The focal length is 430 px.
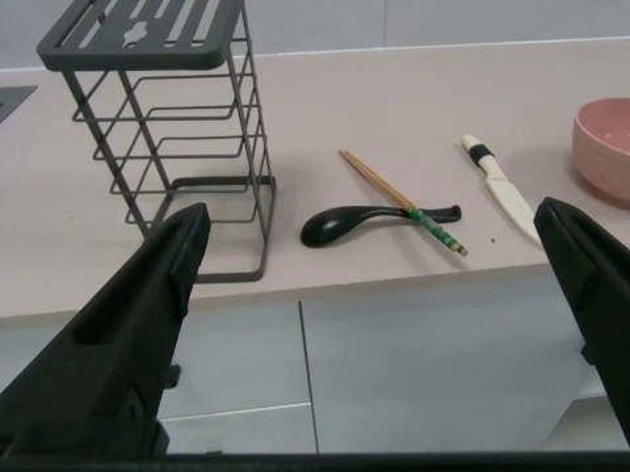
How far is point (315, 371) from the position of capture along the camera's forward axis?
491 millimetres

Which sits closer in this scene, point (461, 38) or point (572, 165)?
point (572, 165)

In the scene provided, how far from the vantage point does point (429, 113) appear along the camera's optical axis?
2.027ft

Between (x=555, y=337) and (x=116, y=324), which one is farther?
(x=555, y=337)

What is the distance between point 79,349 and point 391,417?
1.934 feet

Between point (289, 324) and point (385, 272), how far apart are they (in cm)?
11.2

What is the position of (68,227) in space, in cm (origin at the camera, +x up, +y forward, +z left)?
(0.9, 46.2, 25.2)

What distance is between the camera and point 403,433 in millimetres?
638

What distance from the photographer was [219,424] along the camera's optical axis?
21.97 inches

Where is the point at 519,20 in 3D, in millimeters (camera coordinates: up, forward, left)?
(421, 812, -399)

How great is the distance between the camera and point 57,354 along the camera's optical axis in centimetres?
7.8

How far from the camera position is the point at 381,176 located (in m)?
0.50

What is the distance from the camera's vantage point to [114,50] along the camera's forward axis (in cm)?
26.7

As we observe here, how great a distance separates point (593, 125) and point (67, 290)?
577mm

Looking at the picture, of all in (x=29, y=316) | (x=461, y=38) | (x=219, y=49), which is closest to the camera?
(x=219, y=49)

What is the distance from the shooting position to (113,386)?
75 millimetres

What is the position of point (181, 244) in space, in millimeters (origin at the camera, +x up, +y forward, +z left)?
(-2, 110, 33)

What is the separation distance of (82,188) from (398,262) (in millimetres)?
373

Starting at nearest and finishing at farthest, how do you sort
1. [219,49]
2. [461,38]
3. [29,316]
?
1. [219,49]
2. [29,316]
3. [461,38]

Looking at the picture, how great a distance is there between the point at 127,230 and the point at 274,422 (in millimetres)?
312

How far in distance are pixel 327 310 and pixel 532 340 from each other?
263 millimetres

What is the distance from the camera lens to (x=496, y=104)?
634 millimetres
